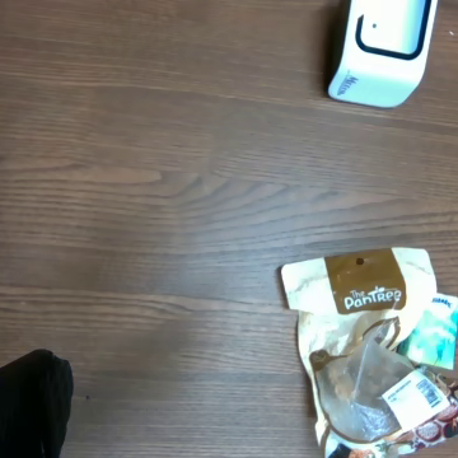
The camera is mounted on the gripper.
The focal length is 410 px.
Aligning the TCP with the teal packet requires a shift to the right.
Aligning the TCP with the barcode label at (x=416, y=400) requires a shift to the right.
The forward offset of the barcode label at (x=416, y=400) from the gripper's fingertips along the approach axis is 19.4 cm.
In the eye-in-hand camera, the up/down gap between the gripper's aim and the barcode label at (x=416, y=400) is 22.6 cm down.
